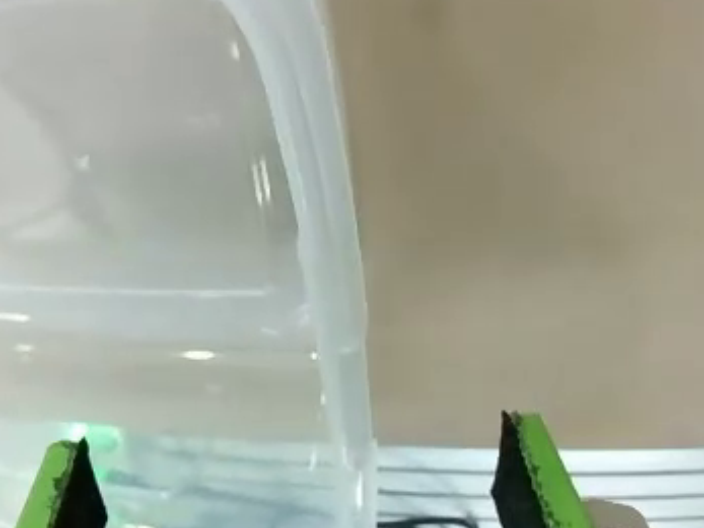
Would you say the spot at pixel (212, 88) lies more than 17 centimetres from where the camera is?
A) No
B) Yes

B)

